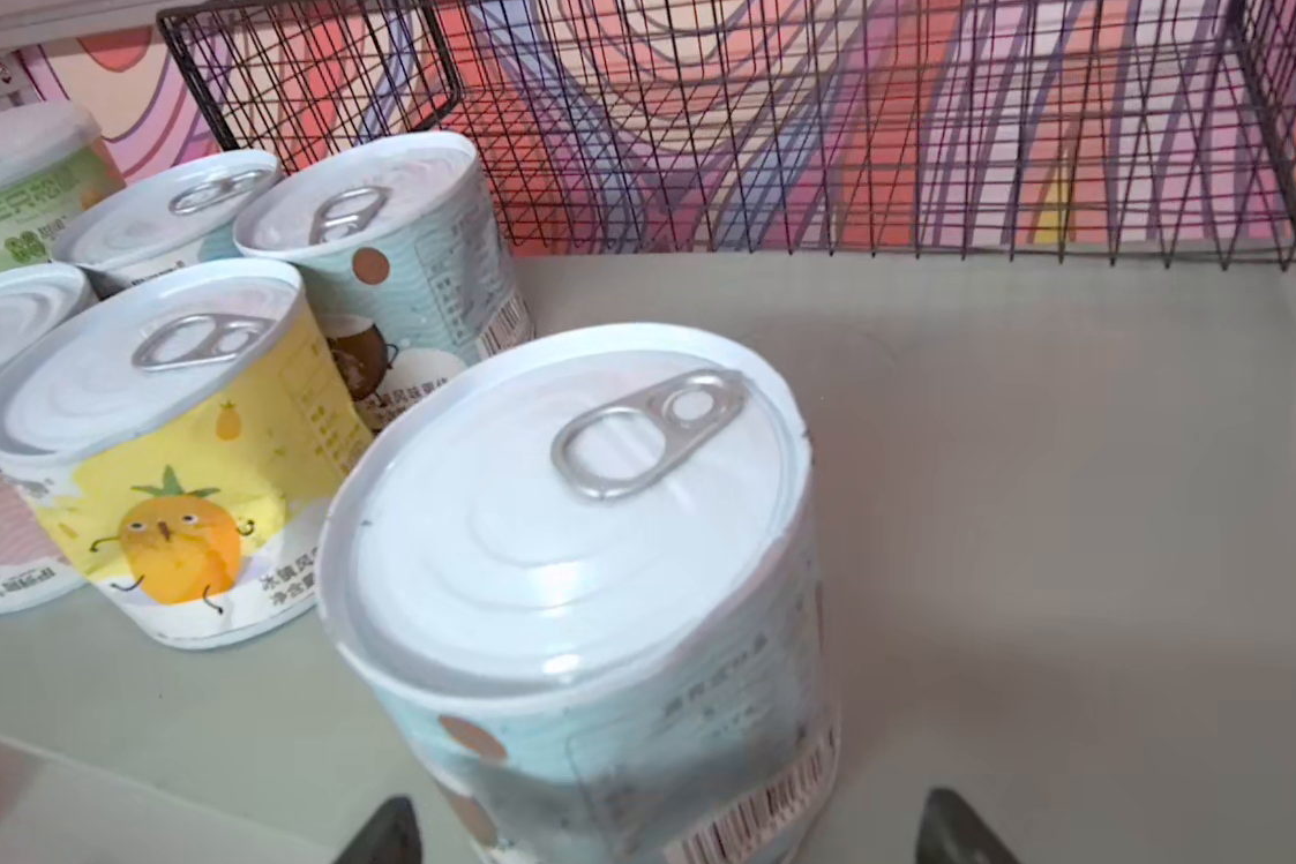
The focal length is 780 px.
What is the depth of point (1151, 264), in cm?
22.2
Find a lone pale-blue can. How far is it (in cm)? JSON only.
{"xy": [586, 566], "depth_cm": 10.4}
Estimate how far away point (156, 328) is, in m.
0.193
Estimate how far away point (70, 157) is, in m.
0.273
